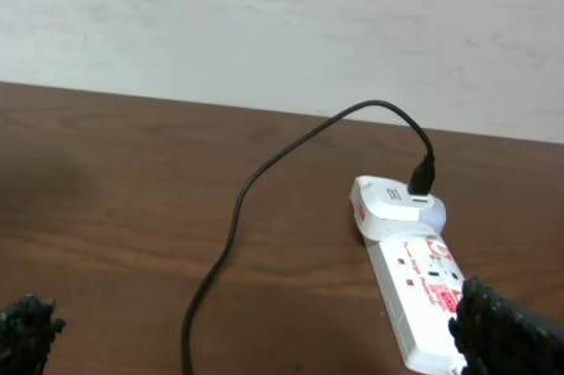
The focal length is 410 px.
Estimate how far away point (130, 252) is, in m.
0.333
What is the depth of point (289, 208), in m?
0.406
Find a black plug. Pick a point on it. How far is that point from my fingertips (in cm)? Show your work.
Where the fingertips would meet: at (240, 330), depth: about 9.5 cm
Black plug: at (422, 178), depth: about 37.1 cm
Forward = object depth - fingertip depth = 37.1 - 9.5 = 27.6 cm
Right of the fingertips: about 16.6 cm
Down from the fingertips: about -3.7 cm
Straight-line distance = sqrt(forward^2 + right^2 + down^2) = sqrt(27.6^2 + 16.6^2 + (-3.7)^2) = 32.4 cm
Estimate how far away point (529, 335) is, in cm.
7.0
